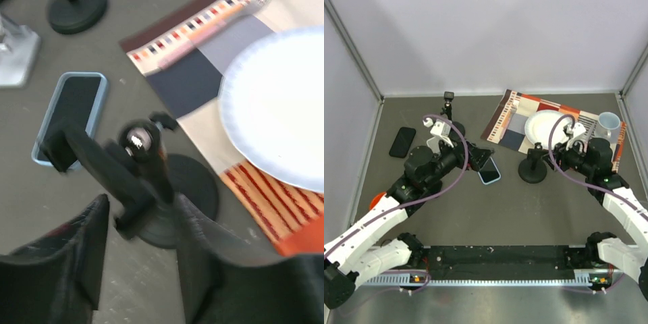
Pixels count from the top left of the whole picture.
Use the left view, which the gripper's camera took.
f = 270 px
the spot at pixel <213, 100> vs the spot at pixel <52, 260> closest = spot at pixel <52, 260>
depth to the spot at pixel <153, 59> (centimeters) = 40
the spot at pixel <199, 269> z-depth (centimeters) = 7
camera depth of the spot at pixel <171, 297> (centimeters) = 28
closer to camera (the spot at pixel <305, 231> vs the spot at pixel <162, 91>) = spot at pixel <305, 231>
real distance the spot at pixel <305, 231> to the spot at pixel <153, 59> (centimeters) = 30
straight-line distance the spot at pixel <171, 297> to the spot at pixel <52, 260> (centimeters) = 25
